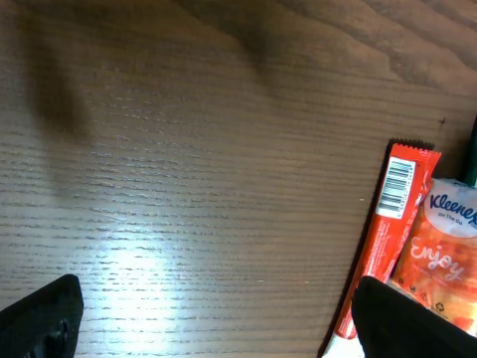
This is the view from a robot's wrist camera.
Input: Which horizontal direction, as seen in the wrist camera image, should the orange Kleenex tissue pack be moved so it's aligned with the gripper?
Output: left
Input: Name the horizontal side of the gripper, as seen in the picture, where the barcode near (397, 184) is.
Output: right
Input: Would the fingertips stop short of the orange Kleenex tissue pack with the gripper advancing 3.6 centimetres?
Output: Yes.
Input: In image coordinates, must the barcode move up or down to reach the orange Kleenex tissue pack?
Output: down
